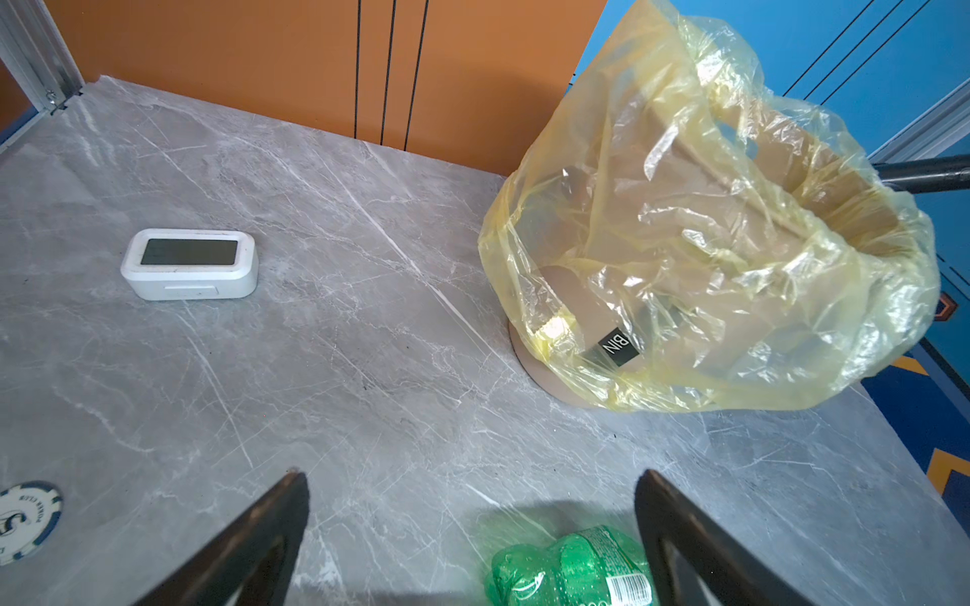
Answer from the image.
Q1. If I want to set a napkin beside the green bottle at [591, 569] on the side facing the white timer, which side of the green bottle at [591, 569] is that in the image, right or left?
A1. left

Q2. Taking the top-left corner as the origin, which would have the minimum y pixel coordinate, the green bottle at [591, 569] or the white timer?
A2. the white timer

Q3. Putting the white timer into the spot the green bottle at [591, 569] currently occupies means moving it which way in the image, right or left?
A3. right

